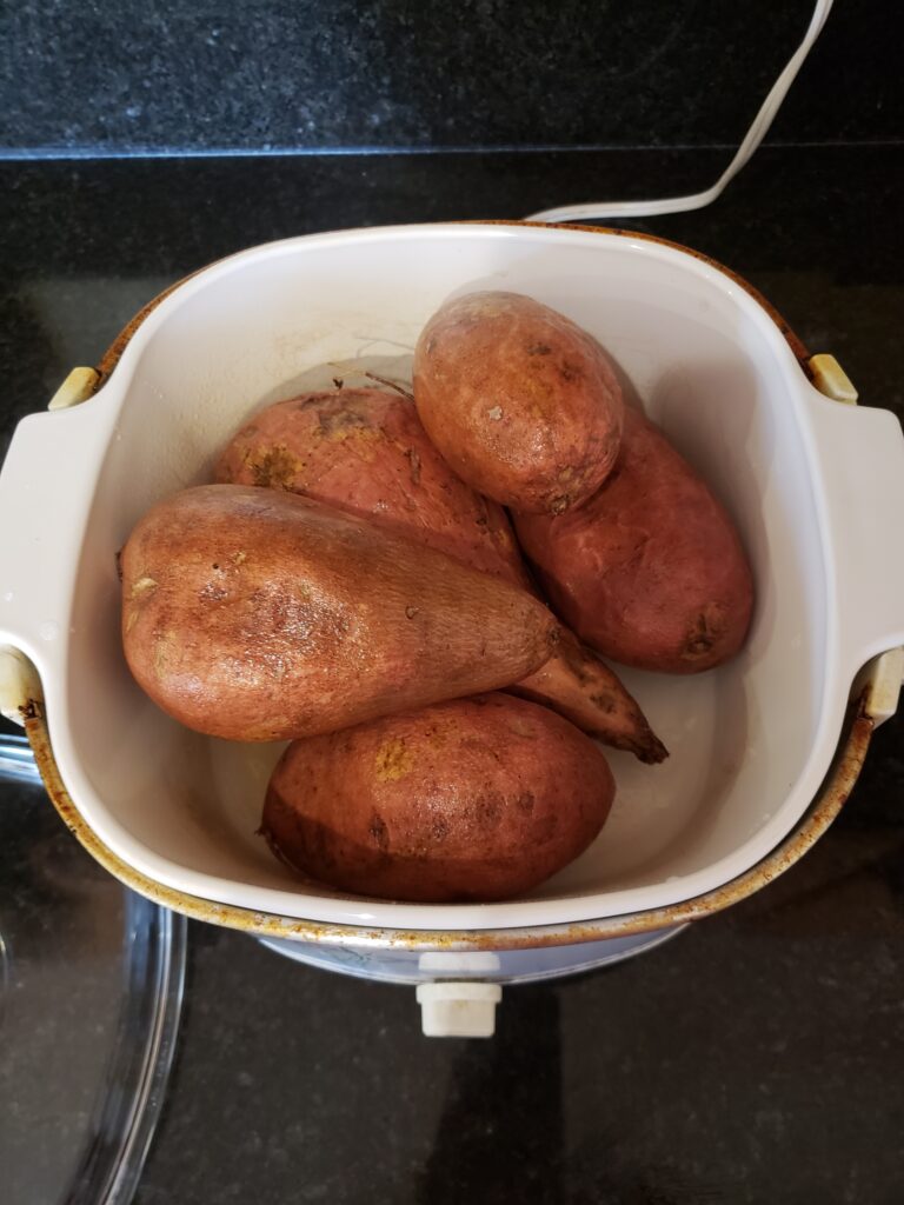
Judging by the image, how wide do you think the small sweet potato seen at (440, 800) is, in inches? 2.2 inches
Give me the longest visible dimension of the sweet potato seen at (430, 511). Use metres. 0.170 metres
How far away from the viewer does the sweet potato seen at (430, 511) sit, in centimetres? 37.8 centimetres
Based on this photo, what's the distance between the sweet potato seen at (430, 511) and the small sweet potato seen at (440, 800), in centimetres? 9.5 centimetres
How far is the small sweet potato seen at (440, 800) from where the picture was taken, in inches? 13.3 inches
